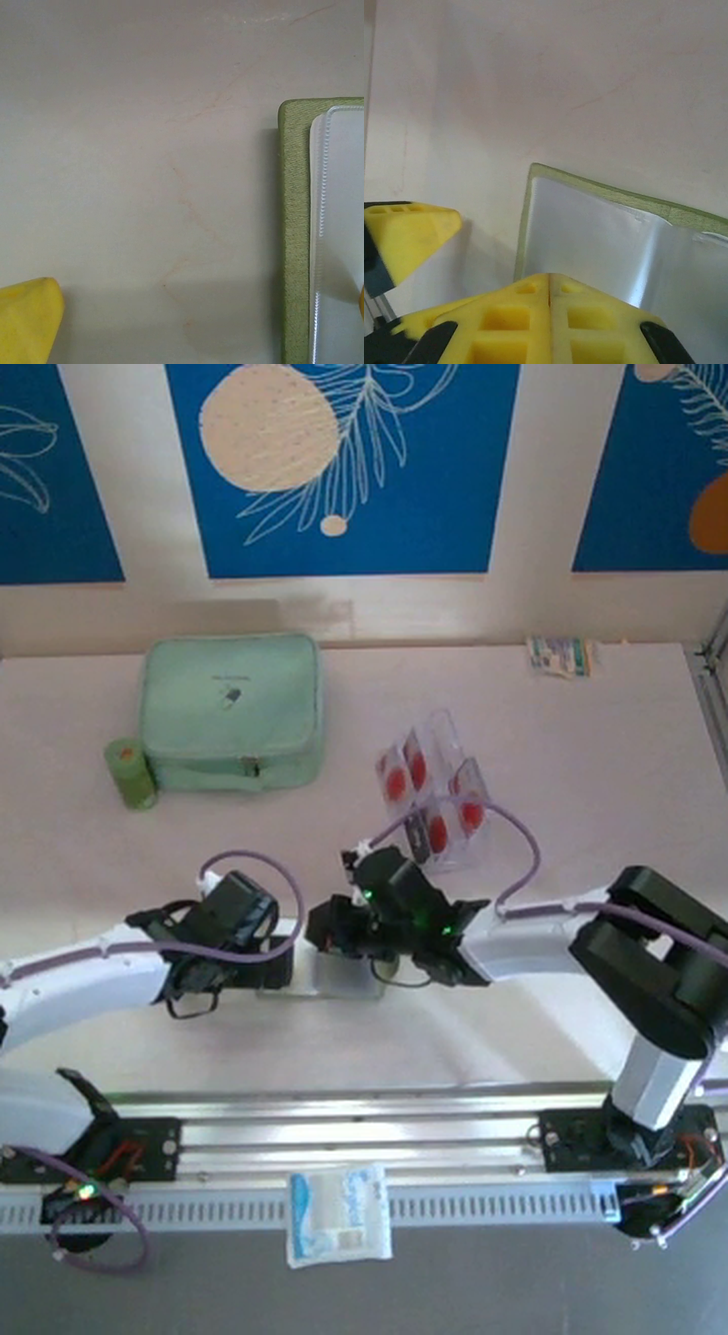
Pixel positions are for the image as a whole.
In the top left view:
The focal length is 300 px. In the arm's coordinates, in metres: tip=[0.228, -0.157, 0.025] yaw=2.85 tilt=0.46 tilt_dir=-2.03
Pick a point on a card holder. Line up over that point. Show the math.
Card holder: pixel (292, 227)
Where the gripper would land: (207, 279)
Offset right in the picture ≈ 0.028 m
Offset up in the picture ≈ 0.019 m
Picture right, in the arm's axes = (cos(yaw), sin(yaw)) = (cos(2.85), sin(2.85)) = (-0.958, 0.287)
Picture up, in the arm's axes = (-sin(yaw), cos(yaw)) = (-0.287, -0.958)
Move = offset right × picture right + offset up × picture up = 0.028 × (-0.958, 0.287) + 0.019 × (-0.287, -0.958) = (-0.032, -0.010) m
Target = tip + move = (0.228, -0.157) + (-0.032, -0.010) = (0.196, -0.167) m
Distance to move = √((-0.032)² + (-0.010)²) = 0.034 m
Already lined up (within 0.02 m)? 0.034 ≥ 0.02, so no
